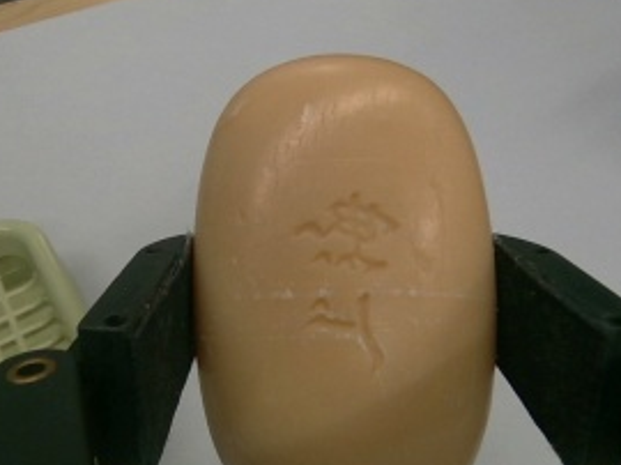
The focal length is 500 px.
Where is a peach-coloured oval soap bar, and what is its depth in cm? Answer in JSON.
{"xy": [346, 249], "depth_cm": 8.2}
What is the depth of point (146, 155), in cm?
27.6
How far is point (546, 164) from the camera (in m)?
0.28
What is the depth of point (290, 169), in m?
0.08
